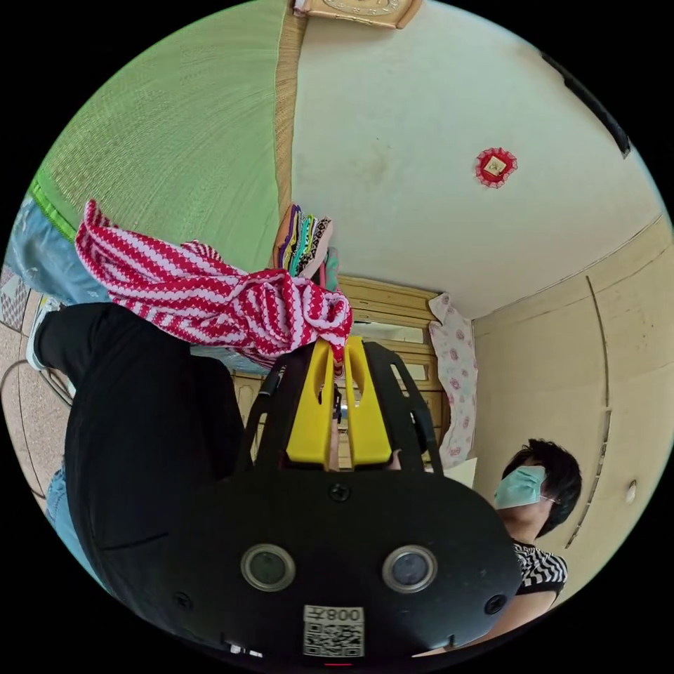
**Question:** Distance of point <476, 242> from the lens (metres)?
**Answer:** 1.44 m

**Question:** Let me know the depth of point <338, 169>. Measure in metres.
**Answer:** 0.97 m

**Question:** Could you work out the distance between point <395, 319> and point <413, 354> (metres)?
**Answer:** 0.43 m

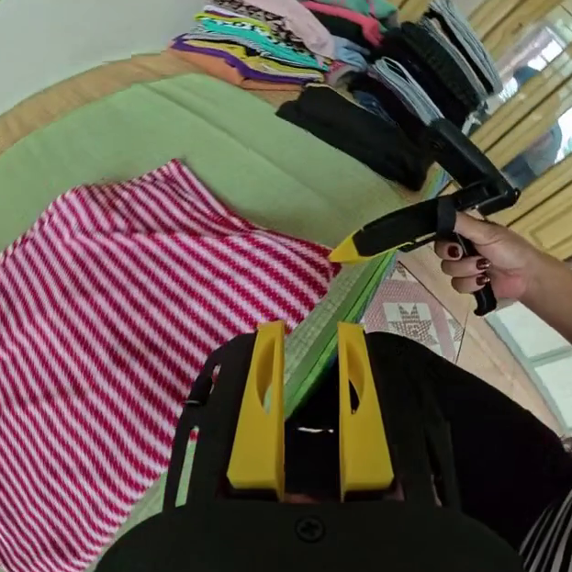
**Question:** Distance of point <210, 523> from the lens (metres)?
**Answer:** 0.04 m

**Question:** Let me know the depth of point <393, 545>. Measure in metres.
**Answer:** 0.03 m

**Question:** Could you work out the distance between point <353, 524> and point <214, 544> (metres)?
**Answer:** 0.03 m

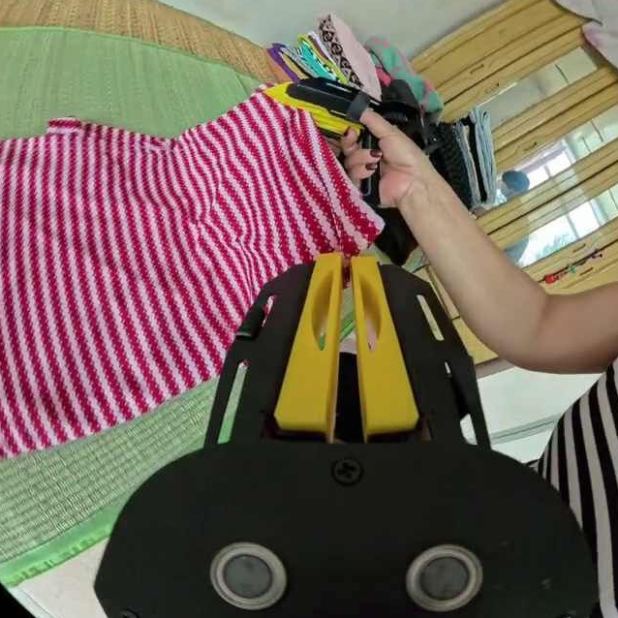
**Question:** Distance of point <325, 22> from the lens (metres)?
**Answer:** 0.70 m

**Question:** Let me know the depth of point <395, 430>. Measure in metres.
**Answer:** 0.07 m

**Question:** Could you work out the distance between point <325, 22> and point <519, 201> (metres)?
**Answer:** 1.44 m

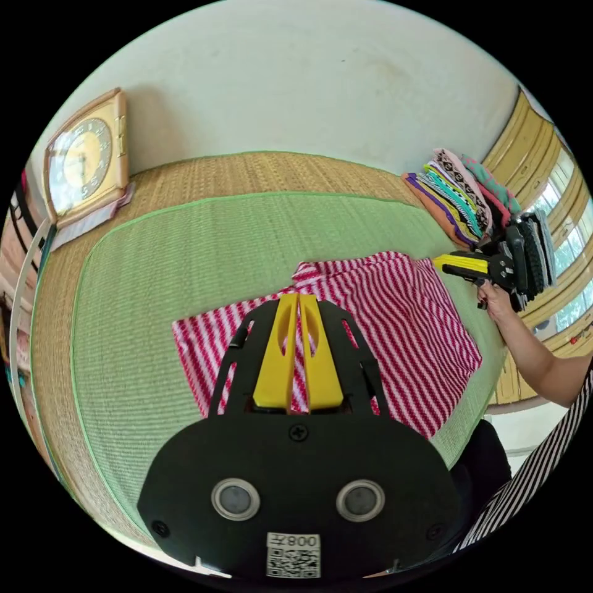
**Question:** Distance of point <195, 251> from the lens (metres)?
**Answer:** 0.31 m

**Question:** Let me know the depth of point <427, 270>. Measure in metres.
**Answer:** 0.44 m

**Question:** Could you work out the distance between point <441, 287> and point <427, 270> (metres)?
**Answer:** 0.07 m

